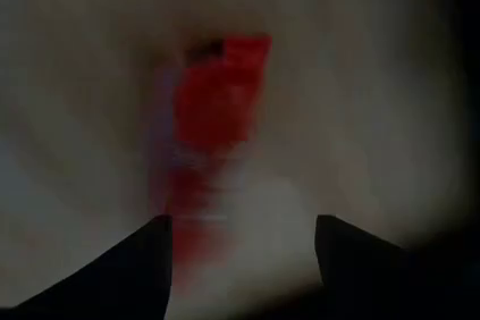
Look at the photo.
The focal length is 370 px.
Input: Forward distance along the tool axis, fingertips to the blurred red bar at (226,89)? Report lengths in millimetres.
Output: About 13 millimetres
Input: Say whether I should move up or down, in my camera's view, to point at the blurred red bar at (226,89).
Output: Up
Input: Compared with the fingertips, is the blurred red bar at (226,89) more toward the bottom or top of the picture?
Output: Top
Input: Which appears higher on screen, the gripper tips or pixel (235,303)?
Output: The gripper tips
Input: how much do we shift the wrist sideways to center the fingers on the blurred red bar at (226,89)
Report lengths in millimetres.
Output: 6 millimetres to the left
